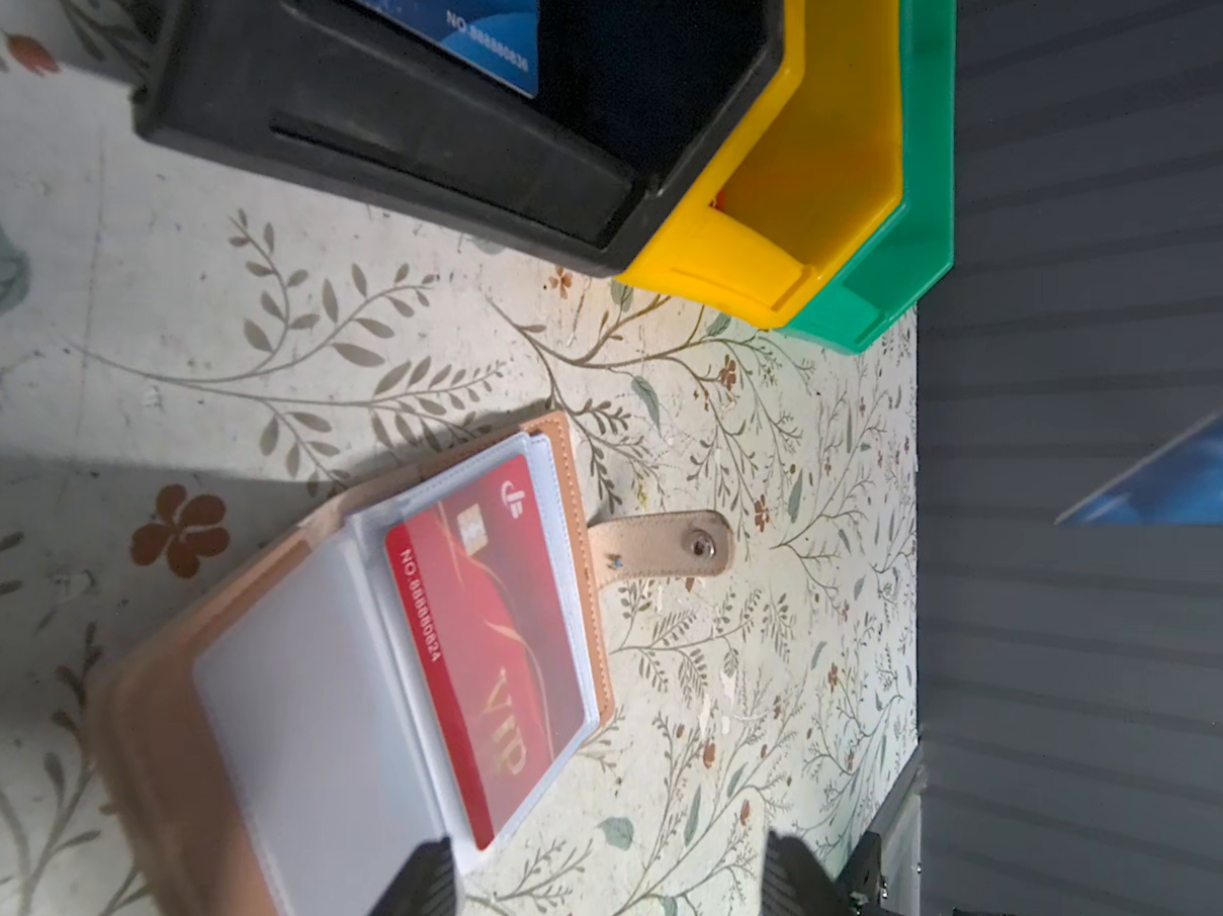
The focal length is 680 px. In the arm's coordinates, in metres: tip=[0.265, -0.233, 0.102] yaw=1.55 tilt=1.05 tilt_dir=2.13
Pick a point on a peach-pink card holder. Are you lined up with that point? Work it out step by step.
Peach-pink card holder: pixel (181, 829)
Going straight down, the gripper lands at: (305, 764)
Offset right in the picture ≈ -0.023 m
Offset up in the picture ≈ -0.004 m
Picture right, in the arm's axes = (cos(yaw), sin(yaw)) = (cos(1.55), sin(1.55)) = (0.021, 1.000)
Picture up, in the arm's axes = (-sin(yaw), cos(yaw)) = (-1.000, 0.021)
Move = offset right × picture right + offset up × picture up = -0.023 × (0.021, 1.000) + (-0.004) × (-1.000, 0.021) = (0.004, -0.023) m
New position = tip + move = (0.265, -0.233) + (0.004, -0.023) = (0.269, -0.256) m
Length of the move = √(0.004² + (-0.023)²) = 0.023 m
Lined up (within 0.02 m)? 0.023 ≥ 0.02, so no
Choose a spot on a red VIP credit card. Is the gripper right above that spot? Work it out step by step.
Red VIP credit card: pixel (496, 657)
Going straight down, the gripper lands at: (305, 764)
Offset right in the picture ≈ 0.054 m
Offset up in the picture ≈ 0.011 m
Picture right, in the arm's axes = (cos(yaw), sin(yaw)) = (cos(1.55), sin(1.55)) = (0.021, 1.000)
Picture up, in the arm's axes = (-sin(yaw), cos(yaw)) = (-1.000, 0.021)
Move = offset right × picture right + offset up × picture up = 0.054 × (0.021, 1.000) + 0.011 × (-1.000, 0.021) = (-0.010, 0.054) m
New position = tip + move = (0.265, -0.233) + (-0.010, 0.054) = (0.255, -0.179) m
Length of the move = √((-0.010)² + 0.054²) = 0.055 m
Lined up (within 0.02 m)? 0.055 ≥ 0.02, so no
